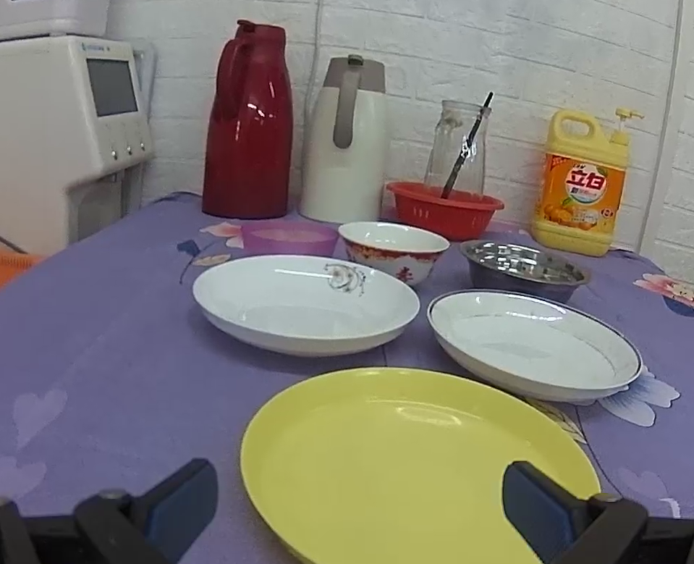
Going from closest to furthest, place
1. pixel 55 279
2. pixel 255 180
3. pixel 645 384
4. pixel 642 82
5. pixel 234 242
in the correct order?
pixel 645 384, pixel 55 279, pixel 234 242, pixel 255 180, pixel 642 82

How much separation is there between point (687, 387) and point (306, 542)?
35.9 centimetres

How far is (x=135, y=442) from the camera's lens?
10.28 inches

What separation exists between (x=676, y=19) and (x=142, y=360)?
3.452ft

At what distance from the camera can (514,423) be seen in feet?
0.99

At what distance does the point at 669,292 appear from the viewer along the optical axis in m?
0.67

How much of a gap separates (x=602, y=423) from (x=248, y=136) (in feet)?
2.02

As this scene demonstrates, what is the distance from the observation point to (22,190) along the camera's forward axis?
2.320ft

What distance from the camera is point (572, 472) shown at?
0.25 m

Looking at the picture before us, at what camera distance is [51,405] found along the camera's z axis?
278mm

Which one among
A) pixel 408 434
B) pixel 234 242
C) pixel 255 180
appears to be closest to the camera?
pixel 408 434

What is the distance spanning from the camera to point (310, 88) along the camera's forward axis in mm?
885

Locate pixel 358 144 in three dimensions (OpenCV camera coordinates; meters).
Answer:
(0.016, -0.199, 0.764)

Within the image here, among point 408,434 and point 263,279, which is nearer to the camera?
point 408,434

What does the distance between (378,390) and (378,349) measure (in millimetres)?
77

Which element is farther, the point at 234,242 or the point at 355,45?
the point at 355,45

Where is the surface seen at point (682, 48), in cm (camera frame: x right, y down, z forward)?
(62.8, -46.8, 81.6)

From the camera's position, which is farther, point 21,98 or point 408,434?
point 21,98

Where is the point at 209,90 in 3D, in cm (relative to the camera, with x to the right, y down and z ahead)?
(-24.2, -33.9, 88.9)

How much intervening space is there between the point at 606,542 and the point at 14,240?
87.7 cm

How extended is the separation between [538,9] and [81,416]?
922 millimetres

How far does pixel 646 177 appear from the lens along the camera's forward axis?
903 mm

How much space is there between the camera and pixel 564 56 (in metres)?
0.85
